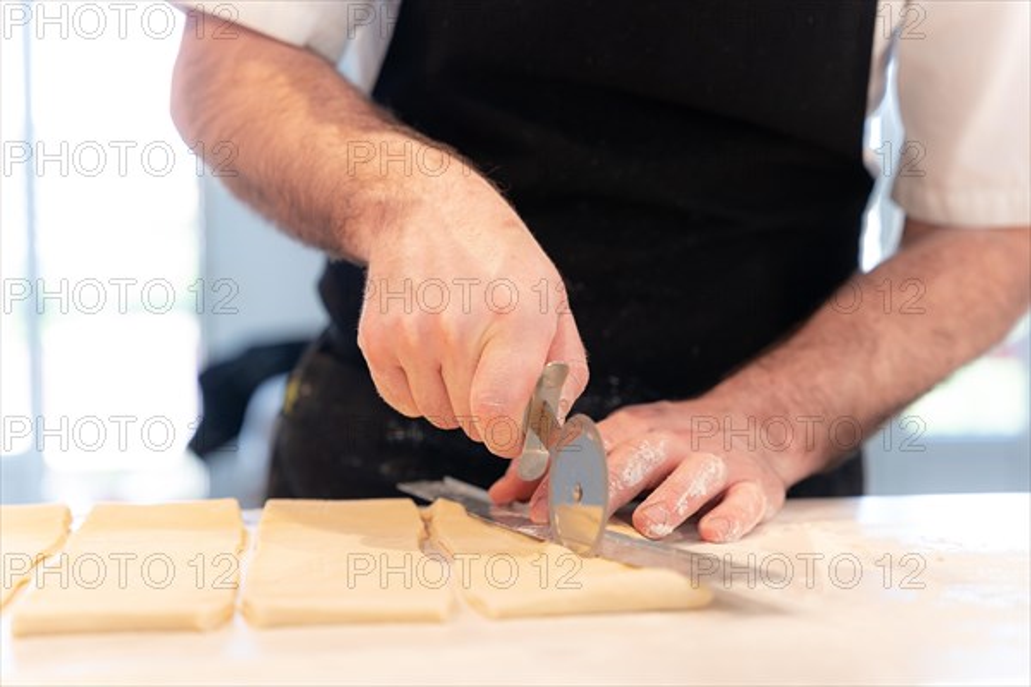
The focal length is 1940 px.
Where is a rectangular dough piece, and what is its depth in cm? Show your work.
Location: (549, 572)
Opposite edges: (432, 538), (703, 603)
Size in pixels = sqrt((703 - 432)^2 + (603 - 538)^2) = 279 px
True size ≈ 10.4 cm
Distance = focal length * true size / size in pixels = 1940 * 10.4 / 279 = 72.3 cm
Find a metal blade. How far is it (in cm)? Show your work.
Location: (607, 540)
Opposite edges: (397, 485), (779, 584)
Size in pixels = sqrt((779 - 397)^2 + (584 - 485)^2) = 395 px
True size ≈ 15.1 cm
Distance = focal length * true size / size in pixels = 1940 * 15.1 / 395 = 74.2 cm
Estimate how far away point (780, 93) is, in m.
0.930
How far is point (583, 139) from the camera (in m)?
0.925
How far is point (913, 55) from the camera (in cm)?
98.5
